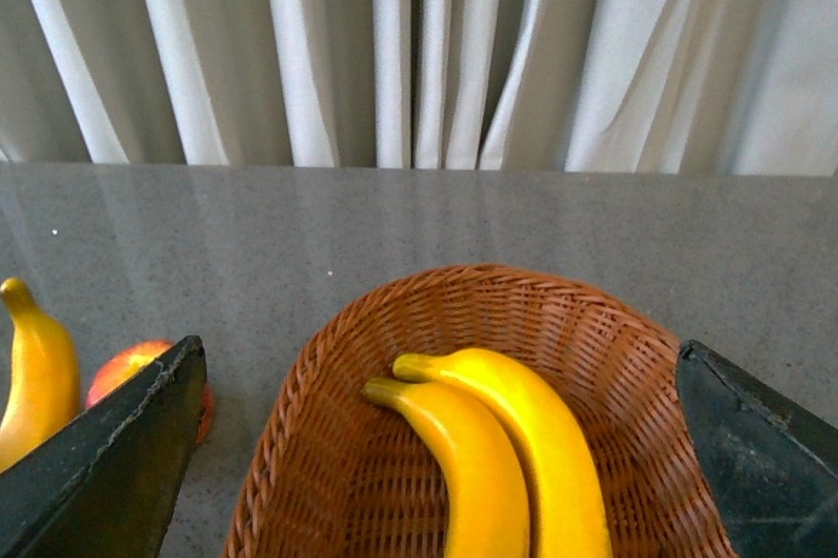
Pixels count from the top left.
hand move to the brown woven wicker basket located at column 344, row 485: 4 cm to the left, 21 cm down, 12 cm forward.
